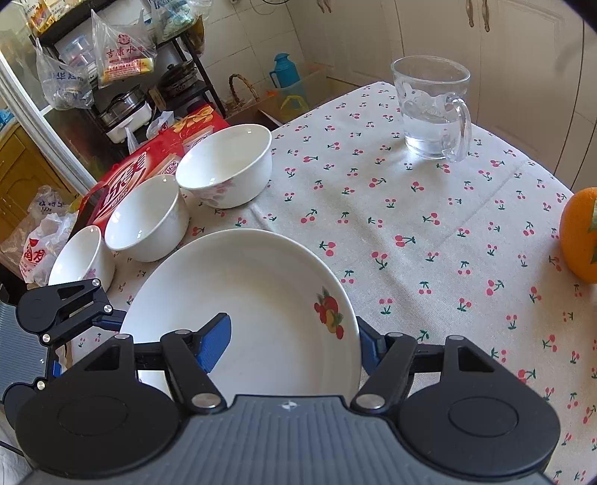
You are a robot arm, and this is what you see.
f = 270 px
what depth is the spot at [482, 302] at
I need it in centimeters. ~17.2 centimeters
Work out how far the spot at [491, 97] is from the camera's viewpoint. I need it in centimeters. ~67.5 centimeters
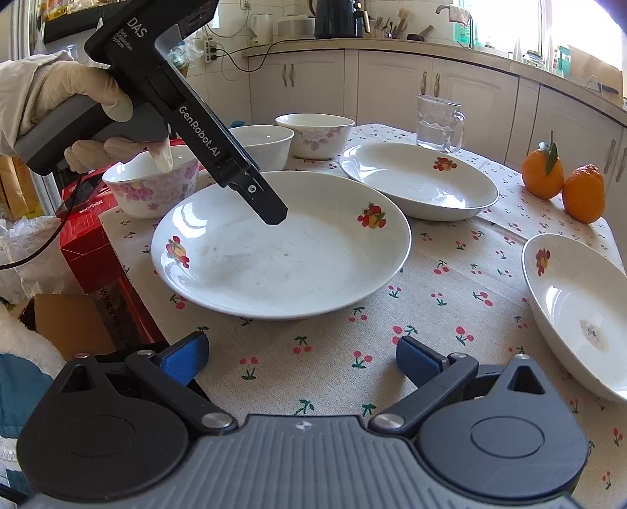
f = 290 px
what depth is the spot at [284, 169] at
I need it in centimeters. ~36.5 centimeters
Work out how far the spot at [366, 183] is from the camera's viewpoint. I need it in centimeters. ~32.1 centimeters
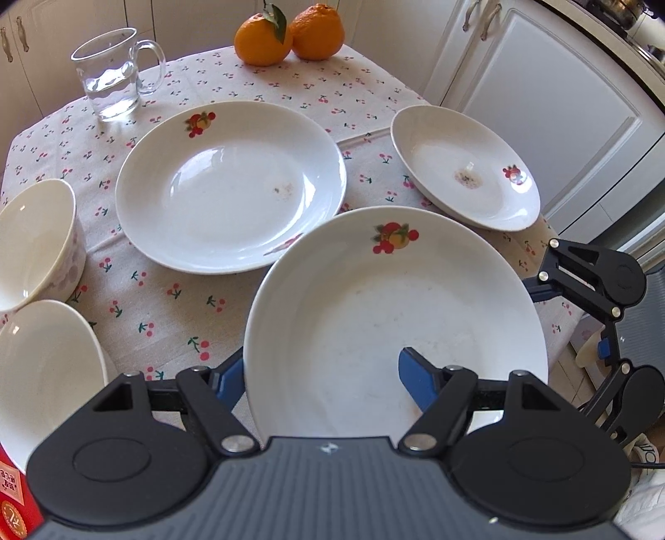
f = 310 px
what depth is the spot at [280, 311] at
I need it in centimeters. ~14.4 centimeters
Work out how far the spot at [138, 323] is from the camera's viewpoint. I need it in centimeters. ~18.5 centimeters
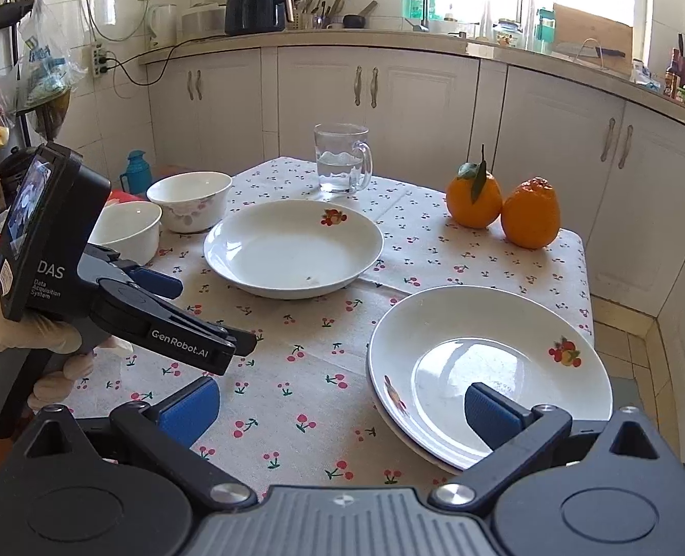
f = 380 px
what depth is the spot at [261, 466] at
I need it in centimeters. ~21.2 centimeters
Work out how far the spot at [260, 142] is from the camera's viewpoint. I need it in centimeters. ~152.1 centimeters
